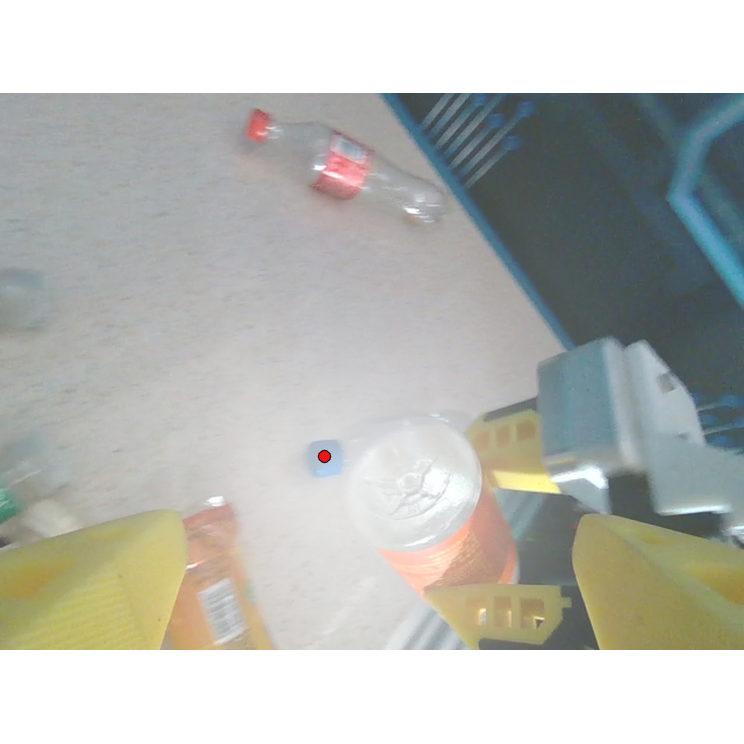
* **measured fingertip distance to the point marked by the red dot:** 10.8 inches
